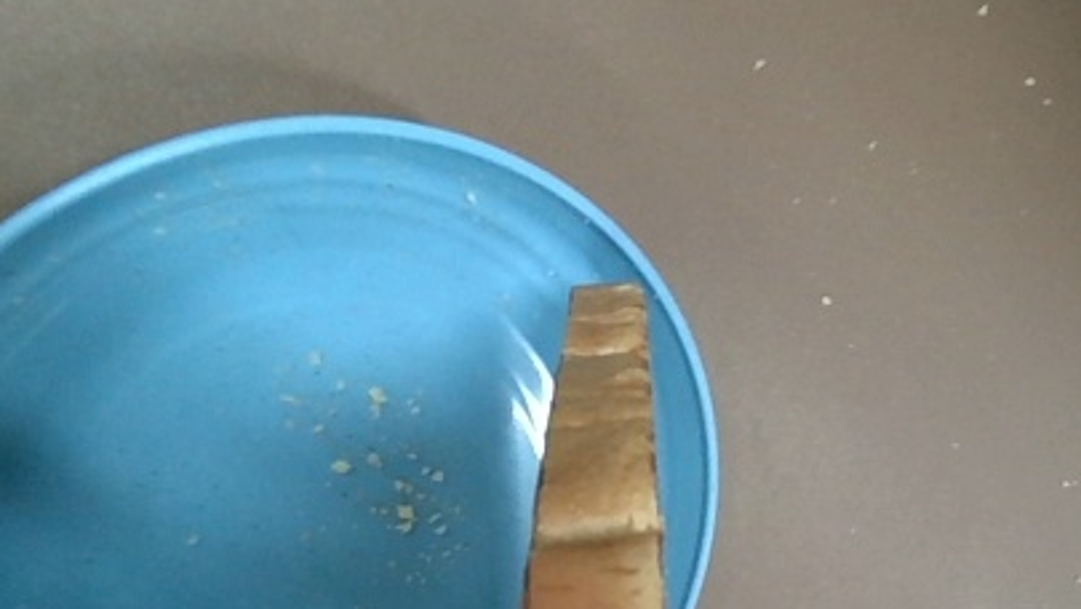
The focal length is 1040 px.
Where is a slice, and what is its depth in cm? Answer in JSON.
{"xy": [601, 583], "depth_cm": 12.6}
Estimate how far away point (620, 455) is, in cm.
14.5
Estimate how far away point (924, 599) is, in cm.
40.6
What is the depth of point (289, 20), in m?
0.213
